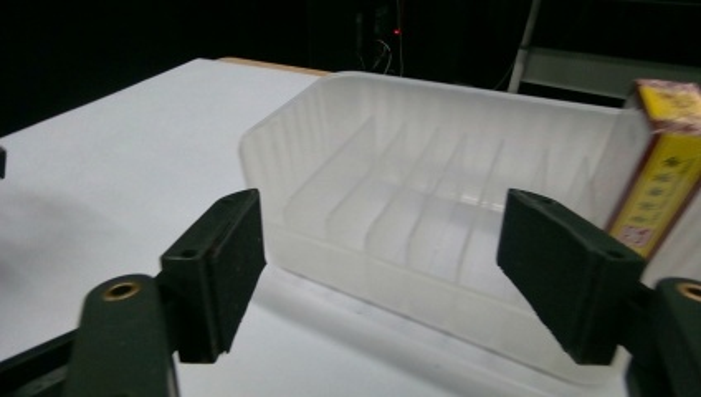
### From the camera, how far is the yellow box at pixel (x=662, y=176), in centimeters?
14.2

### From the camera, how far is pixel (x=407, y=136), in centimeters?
28.8

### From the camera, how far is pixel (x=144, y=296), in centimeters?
6.0

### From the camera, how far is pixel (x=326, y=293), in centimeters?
23.8

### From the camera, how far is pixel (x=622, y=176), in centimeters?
16.0

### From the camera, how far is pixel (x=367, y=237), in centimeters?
19.0

